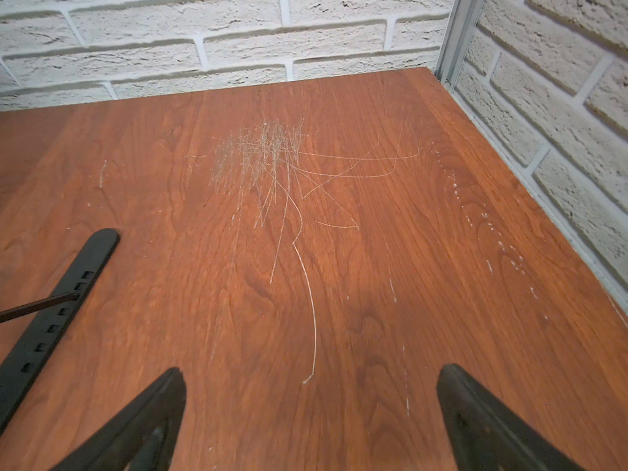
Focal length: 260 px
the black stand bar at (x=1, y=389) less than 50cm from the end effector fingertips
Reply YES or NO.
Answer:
YES
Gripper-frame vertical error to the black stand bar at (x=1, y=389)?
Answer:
down 9.8cm
